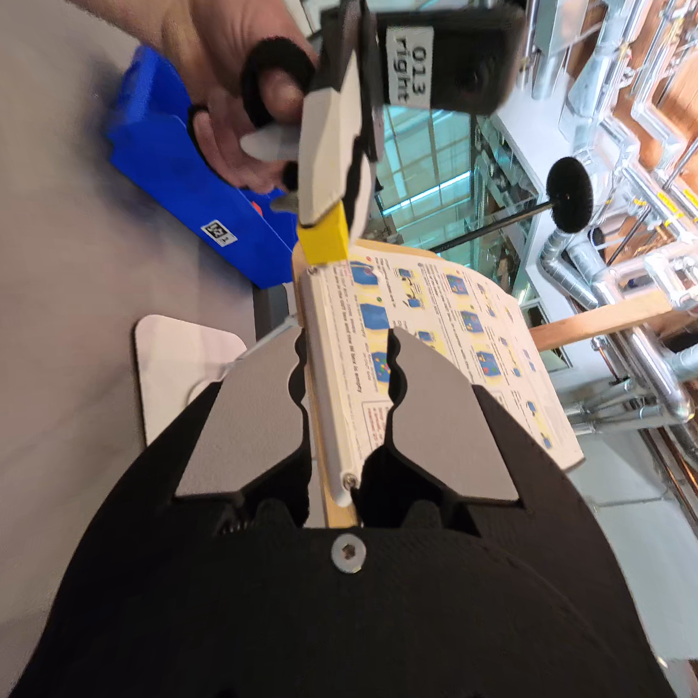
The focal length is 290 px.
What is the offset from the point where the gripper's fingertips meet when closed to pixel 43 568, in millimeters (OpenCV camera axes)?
(-187, 143, 36)

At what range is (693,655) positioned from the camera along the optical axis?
9.397ft

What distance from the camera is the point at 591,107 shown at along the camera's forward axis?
2.506 metres

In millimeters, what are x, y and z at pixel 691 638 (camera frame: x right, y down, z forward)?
(3387, 2869, 2898)

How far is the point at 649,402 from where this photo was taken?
8.582 ft

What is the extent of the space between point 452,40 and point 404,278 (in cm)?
21.3

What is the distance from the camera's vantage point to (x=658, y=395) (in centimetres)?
229.9

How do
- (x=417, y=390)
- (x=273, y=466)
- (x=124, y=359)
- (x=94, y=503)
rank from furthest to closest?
(x=124, y=359) > (x=94, y=503) > (x=417, y=390) > (x=273, y=466)

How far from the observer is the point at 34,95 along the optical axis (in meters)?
0.267

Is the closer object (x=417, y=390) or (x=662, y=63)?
(x=417, y=390)

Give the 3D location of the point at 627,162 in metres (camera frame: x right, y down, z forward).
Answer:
(2.246, -1.504, 2.364)

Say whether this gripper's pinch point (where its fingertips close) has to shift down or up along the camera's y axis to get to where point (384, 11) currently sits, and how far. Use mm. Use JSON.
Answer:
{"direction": "up", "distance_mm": 199}

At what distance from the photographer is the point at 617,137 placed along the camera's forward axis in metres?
2.366

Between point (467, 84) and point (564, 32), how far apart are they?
407.3 cm

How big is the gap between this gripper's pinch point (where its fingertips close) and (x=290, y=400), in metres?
0.065

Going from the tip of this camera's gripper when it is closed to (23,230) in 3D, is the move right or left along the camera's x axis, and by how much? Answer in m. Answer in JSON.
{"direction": "left", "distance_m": 0.251}

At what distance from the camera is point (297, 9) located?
3.328m

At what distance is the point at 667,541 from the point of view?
3.147 meters

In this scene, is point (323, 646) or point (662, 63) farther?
point (662, 63)

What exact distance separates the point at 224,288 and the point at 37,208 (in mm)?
213

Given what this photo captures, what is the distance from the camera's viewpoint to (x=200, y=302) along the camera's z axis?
38.3cm

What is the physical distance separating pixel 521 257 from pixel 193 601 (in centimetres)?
479.5

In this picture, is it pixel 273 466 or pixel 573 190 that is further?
pixel 573 190

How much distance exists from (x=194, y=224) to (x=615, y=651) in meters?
0.483

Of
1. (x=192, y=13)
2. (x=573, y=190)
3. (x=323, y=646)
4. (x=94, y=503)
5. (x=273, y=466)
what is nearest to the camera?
(x=323, y=646)

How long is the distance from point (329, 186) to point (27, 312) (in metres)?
0.245

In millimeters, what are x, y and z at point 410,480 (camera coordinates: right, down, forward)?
(14, 31, 69)
